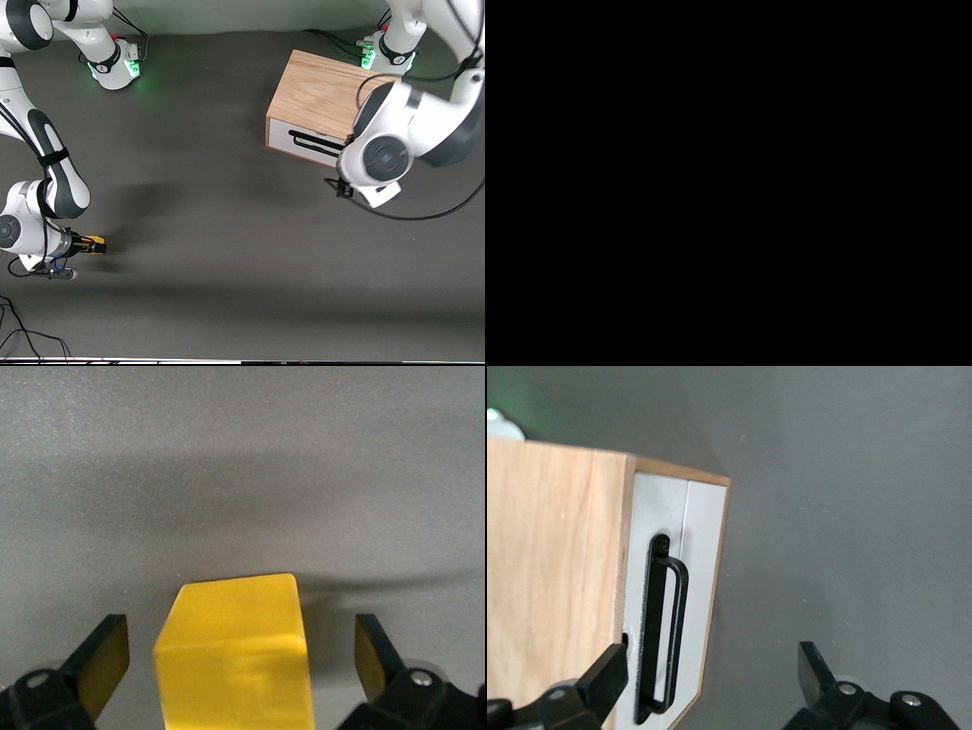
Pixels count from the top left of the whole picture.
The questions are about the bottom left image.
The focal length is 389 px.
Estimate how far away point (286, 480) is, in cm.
15.5
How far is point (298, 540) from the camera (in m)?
0.159
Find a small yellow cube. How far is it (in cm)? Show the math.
Position in the image: (234, 655)
Endpoints: (155, 666), (306, 650)
Apparent span = √((306 − 155)² + (666 − 650)²) = 152 px
Physical span ≈ 4.5 cm
Distance from the camera = focal length × physical span / apparent span = 389 × 4.5 / 152 = 11.5 cm
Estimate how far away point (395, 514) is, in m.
0.157
